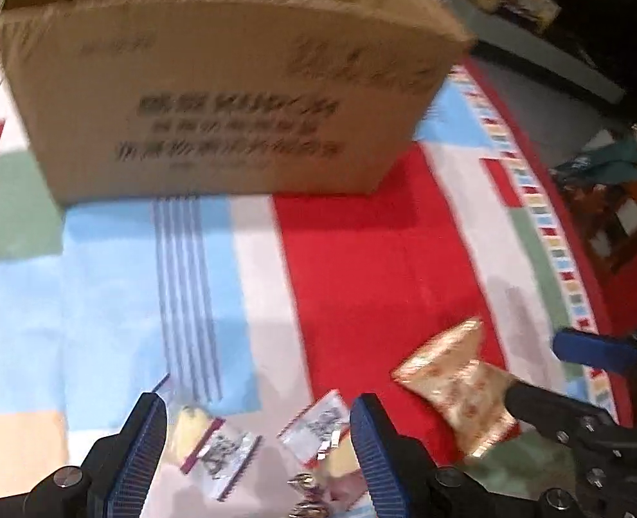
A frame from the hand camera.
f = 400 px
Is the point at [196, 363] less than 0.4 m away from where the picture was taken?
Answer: Yes
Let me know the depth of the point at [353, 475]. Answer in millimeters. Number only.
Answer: 195
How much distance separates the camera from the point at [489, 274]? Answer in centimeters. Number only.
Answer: 30.6
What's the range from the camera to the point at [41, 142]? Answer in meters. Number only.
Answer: 0.168
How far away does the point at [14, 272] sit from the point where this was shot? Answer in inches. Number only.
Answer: 7.7
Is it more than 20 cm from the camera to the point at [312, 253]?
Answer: Yes
